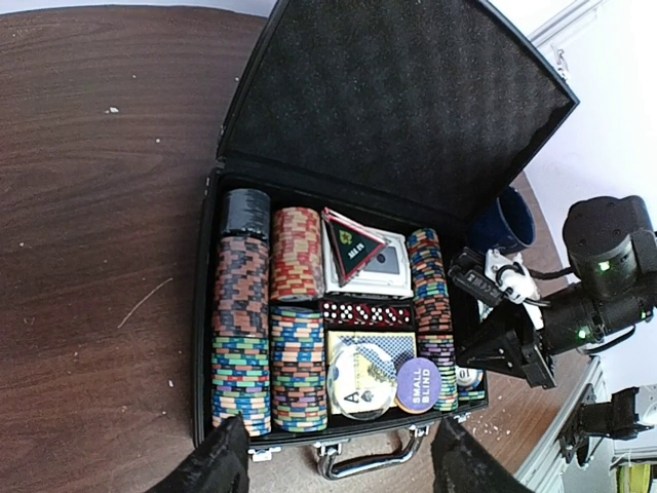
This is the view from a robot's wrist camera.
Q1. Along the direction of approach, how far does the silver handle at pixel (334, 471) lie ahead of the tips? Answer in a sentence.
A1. The approach depth from the fingertips to the silver handle at pixel (334, 471) is about 87 millimeters.

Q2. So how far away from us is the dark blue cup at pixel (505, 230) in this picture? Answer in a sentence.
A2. The estimated depth of the dark blue cup at pixel (505, 230) from the camera is 361 millimeters.

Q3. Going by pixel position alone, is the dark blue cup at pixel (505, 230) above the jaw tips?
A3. Yes.

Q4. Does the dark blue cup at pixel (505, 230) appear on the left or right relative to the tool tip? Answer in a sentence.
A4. Measured against the claw, the dark blue cup at pixel (505, 230) lies right.

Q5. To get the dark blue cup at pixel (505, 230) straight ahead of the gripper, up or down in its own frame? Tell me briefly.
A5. Move the gripper down.

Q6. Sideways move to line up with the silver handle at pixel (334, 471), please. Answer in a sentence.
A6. The lateral offset of the silver handle at pixel (334, 471) from the gripper fingertips is 5 millimeters to the left.

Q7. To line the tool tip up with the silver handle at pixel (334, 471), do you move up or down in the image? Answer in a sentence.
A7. In the wrist camera image, pointing straight at the silver handle at pixel (334, 471) requires the gripper to move down.

